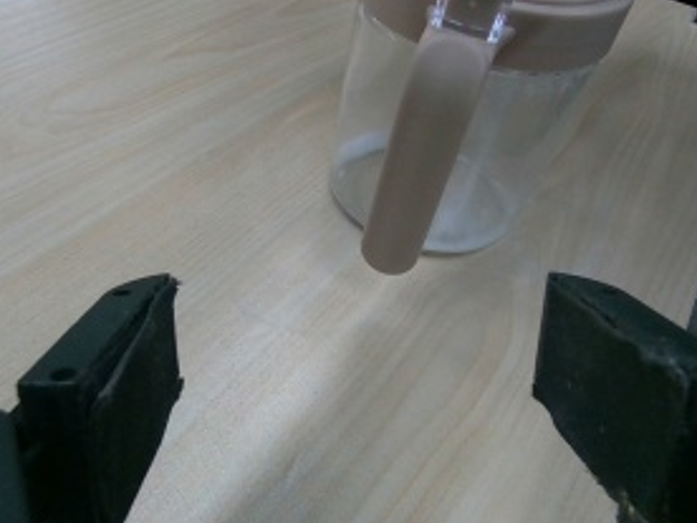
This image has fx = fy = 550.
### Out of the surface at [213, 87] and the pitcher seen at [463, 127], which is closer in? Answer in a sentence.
Measured from the camera, the closer of the surface at [213, 87] and the pitcher seen at [463, 127] is the pitcher seen at [463, 127].

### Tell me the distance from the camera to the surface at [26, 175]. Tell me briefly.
The surface at [26, 175] sits 8.0 inches from the camera.

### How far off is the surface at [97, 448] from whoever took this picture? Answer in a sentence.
Along the camera's viewing axis, the surface at [97, 448] is 2.5 inches out.

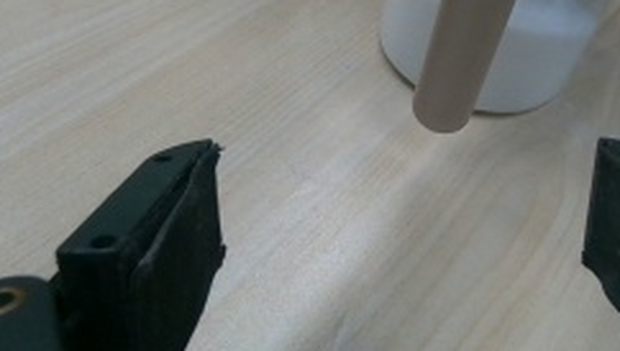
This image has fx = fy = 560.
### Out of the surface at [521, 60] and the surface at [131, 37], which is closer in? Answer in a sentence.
Measured from the camera, the closer of the surface at [521, 60] and the surface at [131, 37] is the surface at [521, 60].

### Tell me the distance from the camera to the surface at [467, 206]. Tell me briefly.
The surface at [467, 206] sits 7.0 inches from the camera.

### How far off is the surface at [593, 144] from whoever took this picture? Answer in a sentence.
Along the camera's viewing axis, the surface at [593, 144] is 7.8 inches out.

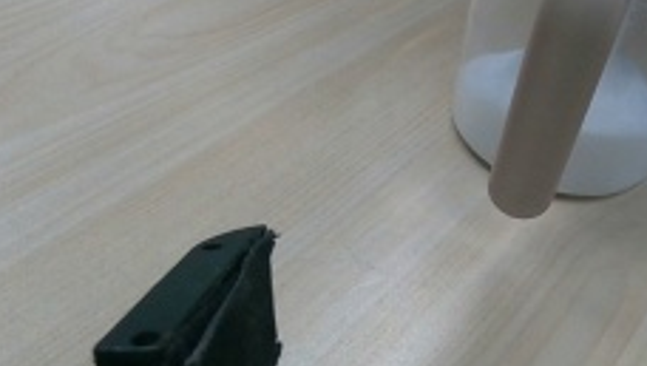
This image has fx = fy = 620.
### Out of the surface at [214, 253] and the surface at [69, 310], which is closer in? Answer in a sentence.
Measured from the camera, the closer of the surface at [214, 253] and the surface at [69, 310] is the surface at [214, 253].

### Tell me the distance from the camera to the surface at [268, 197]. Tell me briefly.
The surface at [268, 197] sits 7.8 inches from the camera.

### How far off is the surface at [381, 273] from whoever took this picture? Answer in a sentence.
Along the camera's viewing axis, the surface at [381, 273] is 7.0 inches out.

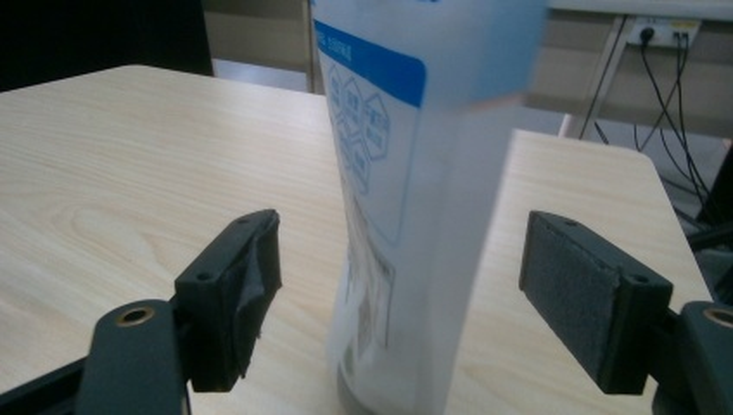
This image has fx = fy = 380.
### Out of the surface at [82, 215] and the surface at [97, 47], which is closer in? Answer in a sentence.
Measured from the camera, the closer of the surface at [82, 215] and the surface at [97, 47] is the surface at [82, 215].

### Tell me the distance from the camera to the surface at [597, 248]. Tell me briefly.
The surface at [597, 248] sits 3.0 inches from the camera.

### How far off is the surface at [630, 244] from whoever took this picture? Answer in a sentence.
Along the camera's viewing axis, the surface at [630, 244] is 10.6 inches out.

